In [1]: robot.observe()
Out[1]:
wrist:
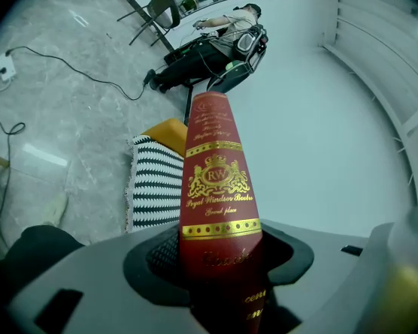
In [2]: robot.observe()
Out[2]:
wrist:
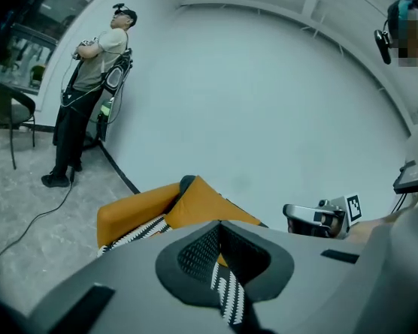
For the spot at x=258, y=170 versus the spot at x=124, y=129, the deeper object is the spot at x=124, y=129.
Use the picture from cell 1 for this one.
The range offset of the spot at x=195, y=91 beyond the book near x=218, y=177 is 1560 millimetres.
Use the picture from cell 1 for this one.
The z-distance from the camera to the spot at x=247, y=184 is 92 millimetres.
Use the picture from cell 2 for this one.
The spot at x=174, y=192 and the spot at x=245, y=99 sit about 894 millimetres from each other.
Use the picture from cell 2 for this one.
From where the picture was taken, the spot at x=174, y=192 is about 762 millimetres away.
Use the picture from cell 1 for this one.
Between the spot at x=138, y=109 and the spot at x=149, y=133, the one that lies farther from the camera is the spot at x=138, y=109.
